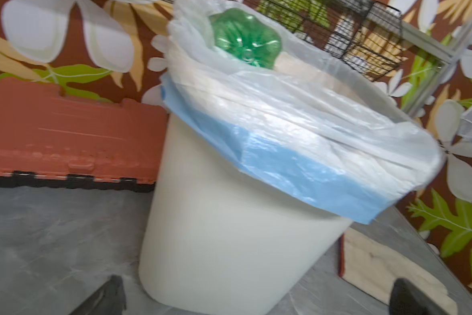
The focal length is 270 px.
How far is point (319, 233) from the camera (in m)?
0.258
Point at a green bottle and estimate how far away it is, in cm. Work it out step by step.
Position in the image: (245, 37)
Opposite edges: (209, 17), (278, 54)
Size in pixels = √((278 − 209)² + (54 − 17)²) = 78 px
Physical size ≈ 5.8 cm
Distance = focal length × physical size ÷ size in pixels = 270 × 5.8 ÷ 78 = 20.1 cm
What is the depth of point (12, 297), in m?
0.278
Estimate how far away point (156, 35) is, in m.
0.497
